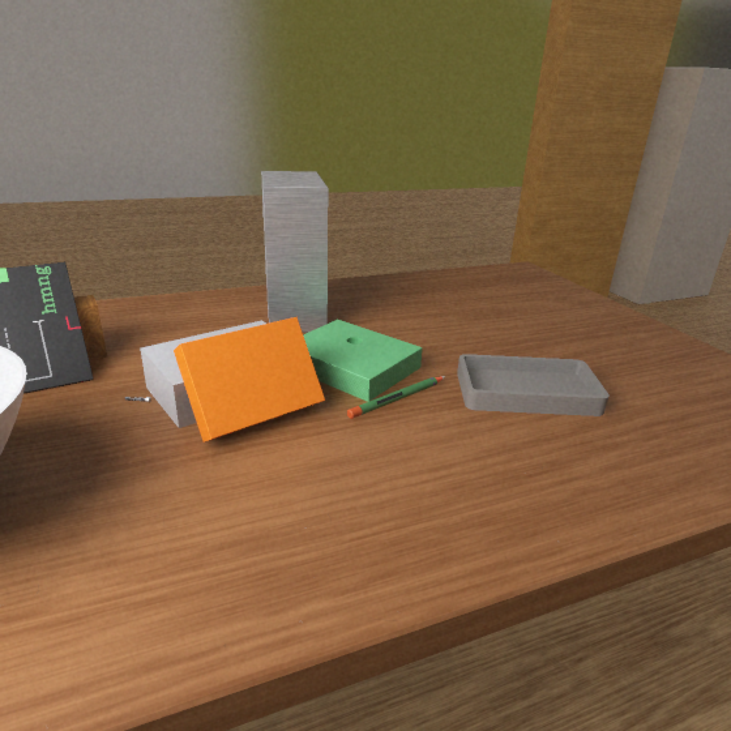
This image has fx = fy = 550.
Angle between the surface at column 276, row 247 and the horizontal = 90 deg
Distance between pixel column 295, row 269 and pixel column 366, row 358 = 0.14 metres
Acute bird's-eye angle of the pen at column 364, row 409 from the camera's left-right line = 39 deg
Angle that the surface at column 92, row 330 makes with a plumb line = 0 deg
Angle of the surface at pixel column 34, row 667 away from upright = 90 deg
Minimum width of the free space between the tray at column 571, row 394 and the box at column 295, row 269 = 0.16 metres
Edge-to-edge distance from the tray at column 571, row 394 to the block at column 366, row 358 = 0.04 metres
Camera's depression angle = 27 deg
